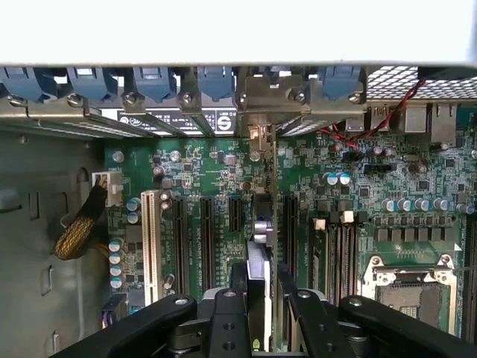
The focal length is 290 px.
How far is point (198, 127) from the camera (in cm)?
16.2
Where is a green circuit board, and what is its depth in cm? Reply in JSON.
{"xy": [214, 167], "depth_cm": 21.6}
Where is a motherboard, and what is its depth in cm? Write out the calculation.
Position in the image: (373, 225)
Endpoints: (110, 237), (466, 221)
Size in the image = sqrt((466 - 110)**2 + (237 - 221)**2) = 356 px
Real size ~ 27.2 cm
Depth = focal length * real size / size in the image = 290 * 27.2 / 356 = 22.2 cm
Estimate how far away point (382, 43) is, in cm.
6.5
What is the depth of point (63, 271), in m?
0.17
